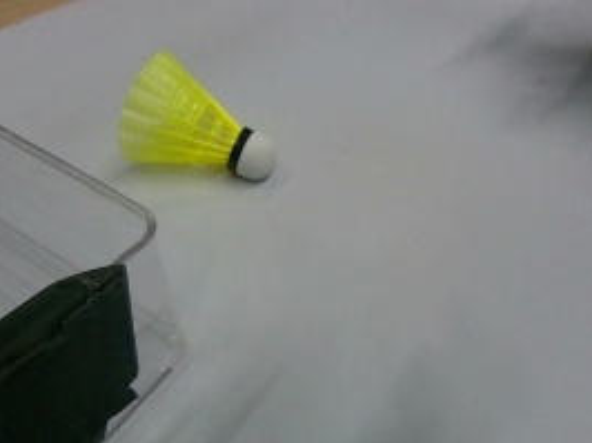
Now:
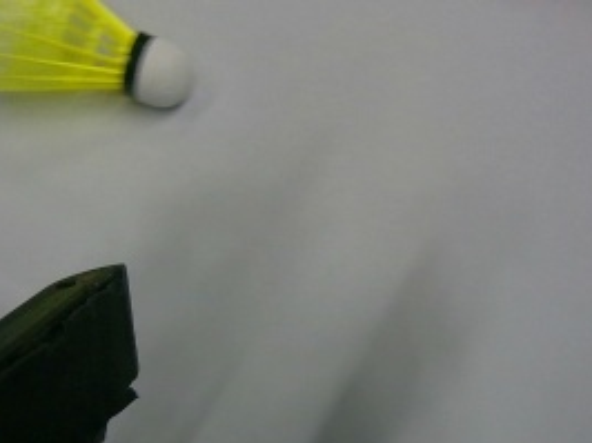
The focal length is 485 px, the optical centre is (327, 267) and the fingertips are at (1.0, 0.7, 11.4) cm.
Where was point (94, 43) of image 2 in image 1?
[216, 129]
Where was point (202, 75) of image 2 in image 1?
[281, 164]
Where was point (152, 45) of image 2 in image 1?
[251, 135]
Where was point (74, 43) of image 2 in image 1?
[204, 127]
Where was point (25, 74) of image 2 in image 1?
[170, 145]
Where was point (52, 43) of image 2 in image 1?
[191, 125]
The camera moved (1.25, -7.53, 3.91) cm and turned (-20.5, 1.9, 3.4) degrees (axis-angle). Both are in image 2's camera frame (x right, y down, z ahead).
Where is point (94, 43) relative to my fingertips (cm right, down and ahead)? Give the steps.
Same point in image 1: (216, 129)
Lens distortion: small
Corrected for the turn = (216, 129) rotated by (20.5, -1.9, -3.4) degrees = (160, -83)
Shift in y = -83 − 43 = -126 px
Pixels from centre = -83 − 267 = -350 px
Depth = (focal length × move down − pixels from centre × move ahead) ÷ shift = (485 × (-7.53) − (-350) × 3.91) ÷ (-126) = (-3652.05 − (-1368.5)) ÷ (-126) = -2283.55 ÷ (-126) = 18.1 cm
Right of the camera ≈ -8.8 cm
Down from the camera ≈ -8.5 cm
From the fingertips = (right, down, depth) − fingertips = (-8.8, -8.5, 18.1) − (1.0, 0.7, 11.4) = (-9.8, -9.2, 6.7) cm
Would closing now pinch that exact spot? no
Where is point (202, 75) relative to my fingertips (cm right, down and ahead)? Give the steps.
Same point in image 1: (281, 164)
Lens distortion: small
Corrected for the turn = (281, 164) rotated by (20.5, -1.9, -3.4) degrees = (243, -39)
Shift in y = -39 − 75 = -114 px
Pixels from centre = -39 − 267 = -306 px
Depth = (focal length × move down − pixels from centre × move ahead) ÷ shift = (485 × (-7.53) − (-306) × 3.91) ÷ (-114) = (-3652.05 − (-1196.46)) ÷ (-114) = -2455.59 ÷ (-114) = 21.5 cm
Right of the camera = (x − centre x) × depth ÷ focal length = (202 − 327) × 21.5 ÷ 485 = -5.5 cm
Down from the camera = (y − centre y) × depth ÷ focal length = (75 − 267) × 21.5 ÷ 485 = -8.5 cm
From the fingertips = (right, down, depth) − fingertips = (-5.5, -8.5, 21.5) − (1.0, 0.7, 11.4) = (-6.5, -9.2, 10.1) cm
Would closing now pinch that exact spot? no
